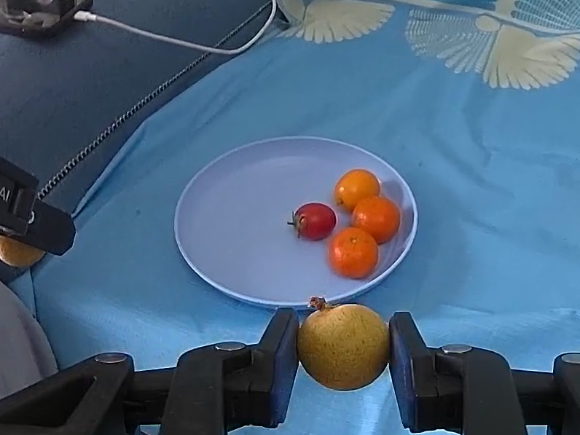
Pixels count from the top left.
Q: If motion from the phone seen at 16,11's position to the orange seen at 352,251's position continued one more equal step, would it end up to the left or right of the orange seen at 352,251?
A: right
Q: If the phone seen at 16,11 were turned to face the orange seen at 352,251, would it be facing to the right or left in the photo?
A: right
